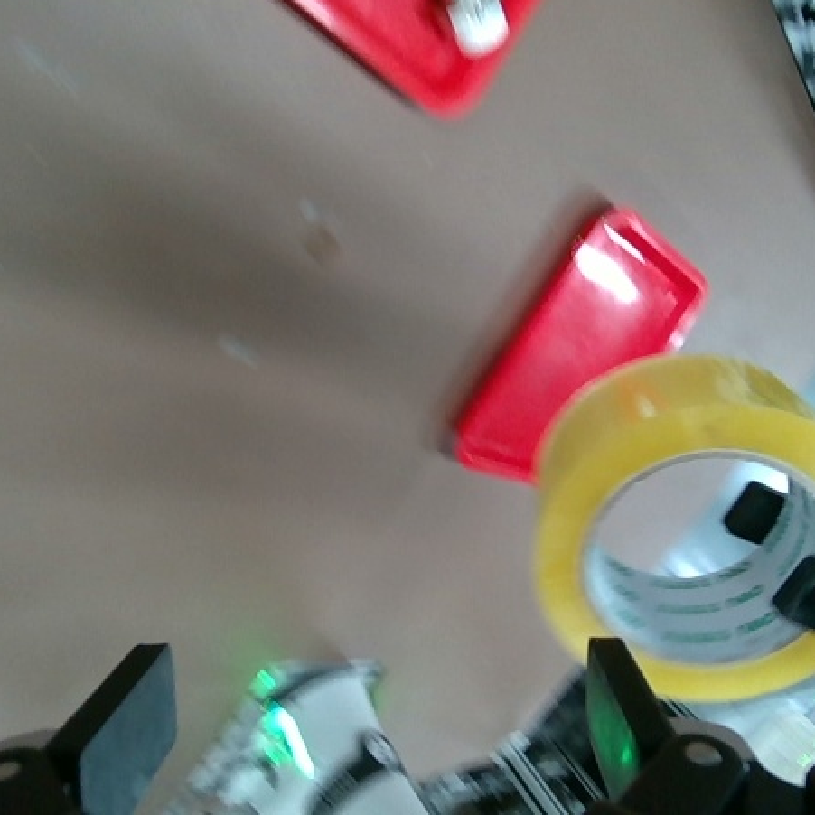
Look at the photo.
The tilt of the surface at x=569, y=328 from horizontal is 0 deg.
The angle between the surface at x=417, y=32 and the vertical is 89 deg.
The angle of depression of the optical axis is 42 deg.
